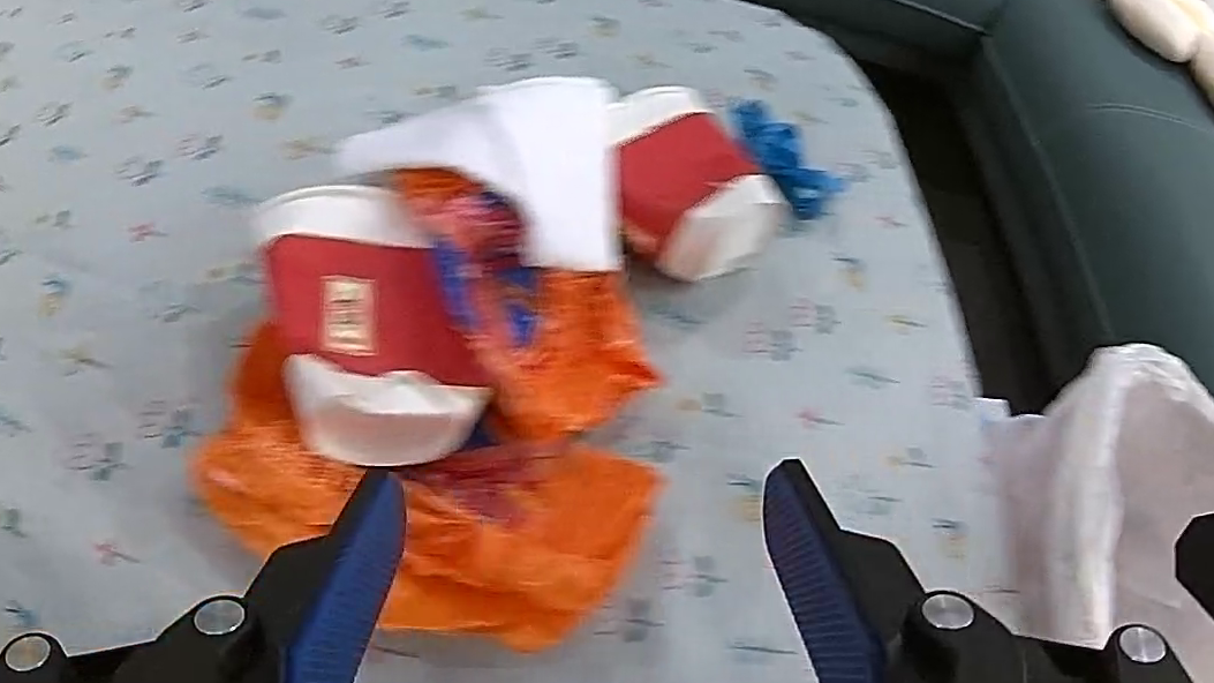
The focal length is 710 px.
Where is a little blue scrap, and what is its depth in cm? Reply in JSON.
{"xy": [792, 154], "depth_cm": 34.7}
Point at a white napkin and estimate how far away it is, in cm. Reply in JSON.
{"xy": [544, 173], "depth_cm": 25.5}
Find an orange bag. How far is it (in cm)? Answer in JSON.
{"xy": [461, 517], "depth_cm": 21.0}
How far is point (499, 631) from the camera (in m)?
0.19
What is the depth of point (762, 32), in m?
0.43
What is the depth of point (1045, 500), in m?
0.26
